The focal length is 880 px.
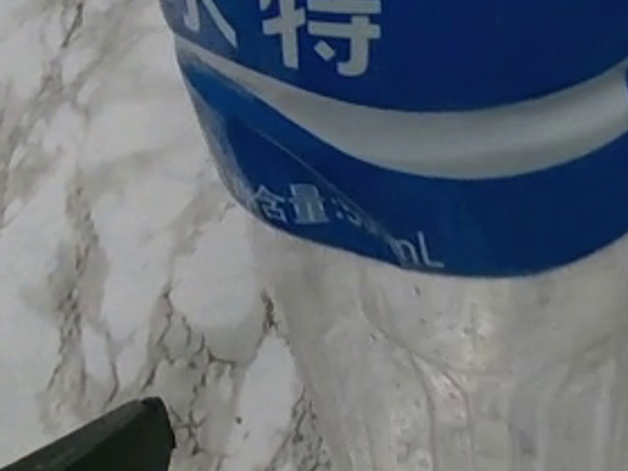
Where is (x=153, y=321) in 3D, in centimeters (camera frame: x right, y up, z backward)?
(-7.1, -4.0, -41.1)

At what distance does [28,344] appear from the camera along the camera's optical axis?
16.40 inches

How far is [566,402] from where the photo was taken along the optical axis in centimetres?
35.7

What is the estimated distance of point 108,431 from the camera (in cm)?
13.3

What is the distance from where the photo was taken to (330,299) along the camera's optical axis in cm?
39.9

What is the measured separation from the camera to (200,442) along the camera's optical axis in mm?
379

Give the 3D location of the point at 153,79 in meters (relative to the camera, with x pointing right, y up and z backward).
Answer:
(-0.081, 0.079, -0.478)

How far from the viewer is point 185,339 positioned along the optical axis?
403 mm

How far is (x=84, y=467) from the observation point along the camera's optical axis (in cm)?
12.2

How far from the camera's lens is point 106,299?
0.421 m
